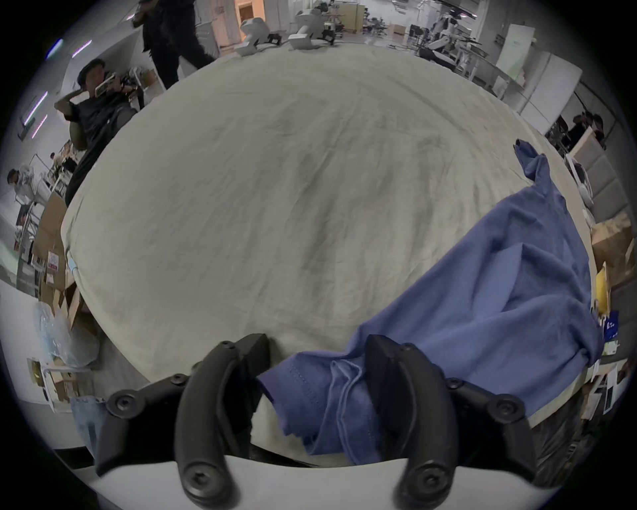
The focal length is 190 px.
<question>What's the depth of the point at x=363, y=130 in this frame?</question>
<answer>Roughly 16.8 centimeters.</answer>
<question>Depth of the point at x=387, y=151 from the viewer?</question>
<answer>Roughly 15.6 centimeters from the viewpoint.</answer>
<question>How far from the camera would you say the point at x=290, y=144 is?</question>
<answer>That's 16.1 centimeters.</answer>
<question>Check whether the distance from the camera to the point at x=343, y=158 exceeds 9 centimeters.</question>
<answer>Yep</answer>
